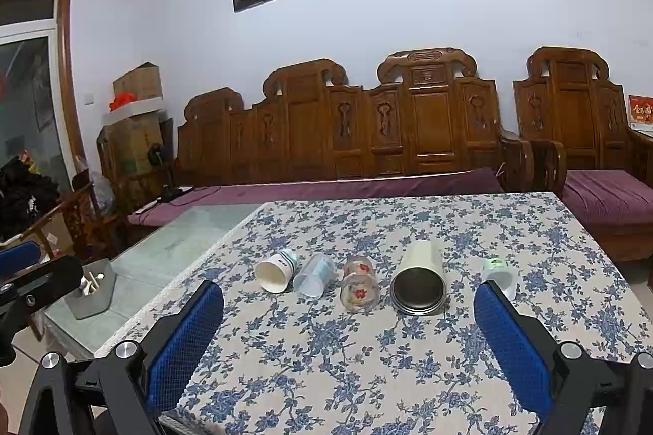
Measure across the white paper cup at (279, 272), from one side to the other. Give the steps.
Physical size ≈ 6.7 cm
Opposite edges: (270, 256), (287, 286)
Size in pixels = sqrt((287 - 270)^2 + (286 - 256)^2) = 34 px
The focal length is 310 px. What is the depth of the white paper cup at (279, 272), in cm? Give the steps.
Depth = focal length * physical size / size in pixels = 310 * 6.7 / 34 = 61.1 cm
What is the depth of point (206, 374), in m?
0.38
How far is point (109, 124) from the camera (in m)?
1.76
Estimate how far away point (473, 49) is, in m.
1.40
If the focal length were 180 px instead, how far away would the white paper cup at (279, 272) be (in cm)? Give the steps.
Depth = focal length * physical size / size in pixels = 180 * 6.7 / 34 = 35.5 cm
